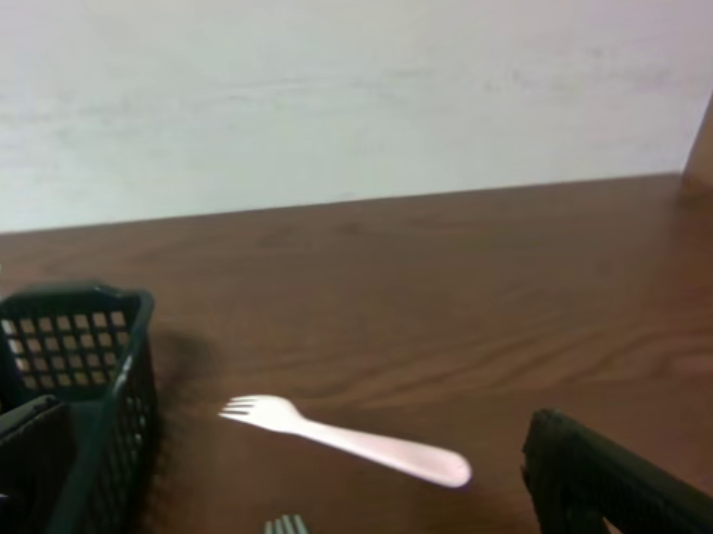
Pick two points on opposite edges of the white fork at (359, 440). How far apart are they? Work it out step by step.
Real size ≈ 15.9 cm
Endpoints: (230, 400), (470, 475)
Size in the image = √((470 - 230)² + (475 - 400)²) = 251 px
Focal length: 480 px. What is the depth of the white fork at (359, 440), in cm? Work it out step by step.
Depth = focal length · real size / size in the image = 480 · 15.9 / 251 = 30.4 cm
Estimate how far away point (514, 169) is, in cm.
61.4
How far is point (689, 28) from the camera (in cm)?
53.9
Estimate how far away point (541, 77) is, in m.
0.56
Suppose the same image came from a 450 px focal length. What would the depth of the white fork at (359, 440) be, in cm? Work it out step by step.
Depth = focal length · real size / size in the image = 450 · 15.9 / 251 = 28.5 cm
